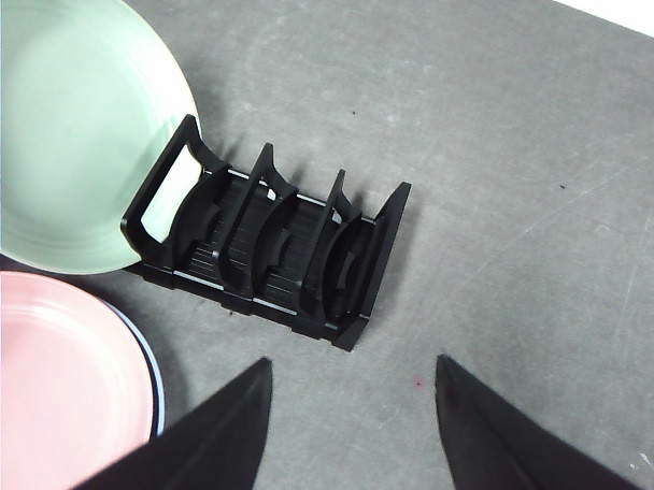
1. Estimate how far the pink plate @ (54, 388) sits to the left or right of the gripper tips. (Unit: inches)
8.0 inches left
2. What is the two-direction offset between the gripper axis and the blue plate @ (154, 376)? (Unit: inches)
5.3 inches left; 4.9 inches down
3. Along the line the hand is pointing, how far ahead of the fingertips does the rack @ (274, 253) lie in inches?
10.5 inches
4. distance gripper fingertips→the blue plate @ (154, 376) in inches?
10.0 inches
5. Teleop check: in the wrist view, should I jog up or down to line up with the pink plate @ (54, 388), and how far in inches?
5.2 inches down
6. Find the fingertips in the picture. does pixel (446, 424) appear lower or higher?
lower
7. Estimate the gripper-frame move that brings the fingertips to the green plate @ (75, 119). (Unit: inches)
7.9 inches left; 1.5 inches up; 10.2 inches forward
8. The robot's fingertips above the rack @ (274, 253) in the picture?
no
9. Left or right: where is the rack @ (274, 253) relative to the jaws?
left
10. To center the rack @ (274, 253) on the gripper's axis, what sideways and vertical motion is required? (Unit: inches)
2.5 inches left; 2.7 inches down
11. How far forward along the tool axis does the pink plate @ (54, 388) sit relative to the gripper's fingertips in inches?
6.8 inches
